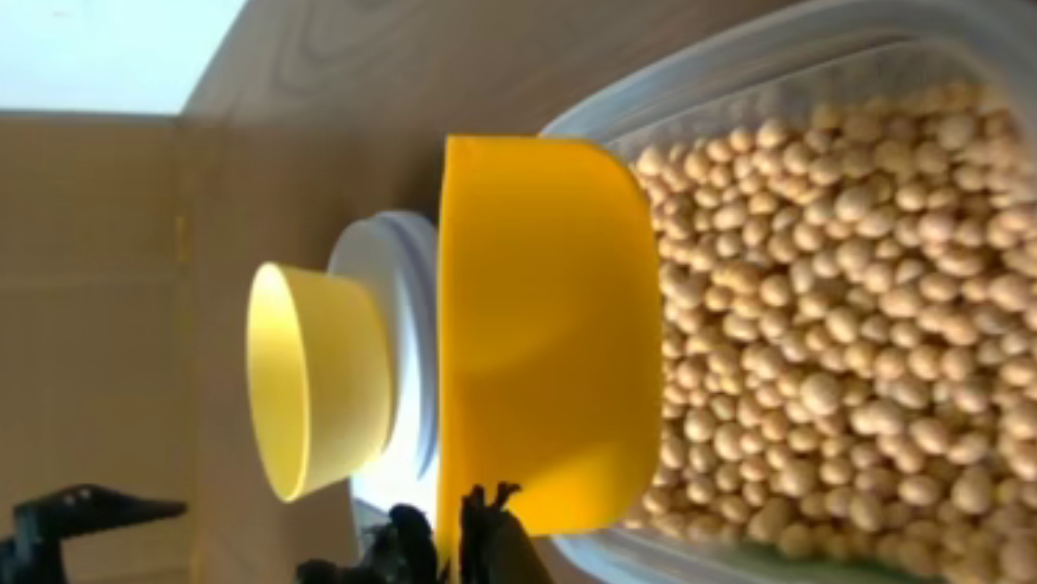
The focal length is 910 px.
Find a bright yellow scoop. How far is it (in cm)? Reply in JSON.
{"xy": [551, 260], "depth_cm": 12.1}
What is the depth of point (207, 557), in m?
1.116
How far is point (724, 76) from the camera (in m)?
0.179
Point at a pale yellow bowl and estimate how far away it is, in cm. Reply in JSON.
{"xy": [315, 337], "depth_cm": 41.5}
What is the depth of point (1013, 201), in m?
0.151
